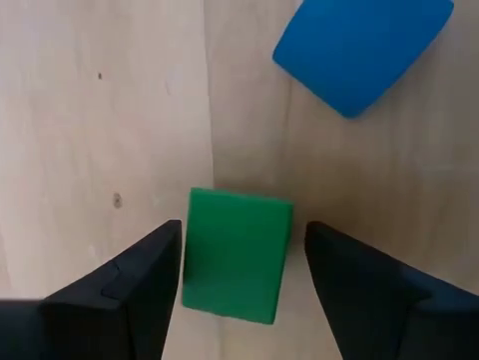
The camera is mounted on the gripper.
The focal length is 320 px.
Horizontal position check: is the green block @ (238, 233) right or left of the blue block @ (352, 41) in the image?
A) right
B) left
B) left
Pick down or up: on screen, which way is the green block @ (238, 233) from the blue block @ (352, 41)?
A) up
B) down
B) down
